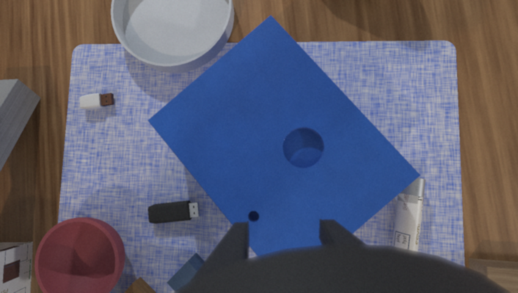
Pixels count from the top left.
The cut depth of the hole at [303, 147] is 0.007 metres.
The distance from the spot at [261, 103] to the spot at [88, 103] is 0.196 metres.
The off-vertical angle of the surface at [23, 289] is 0°.
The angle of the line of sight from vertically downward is 6°.
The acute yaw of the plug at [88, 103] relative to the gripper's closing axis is 6°.
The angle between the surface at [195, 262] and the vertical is 0°.
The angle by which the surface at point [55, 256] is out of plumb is 27°.
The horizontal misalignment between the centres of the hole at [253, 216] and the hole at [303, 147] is 0.065 metres.
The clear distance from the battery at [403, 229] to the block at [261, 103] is 0.012 metres.
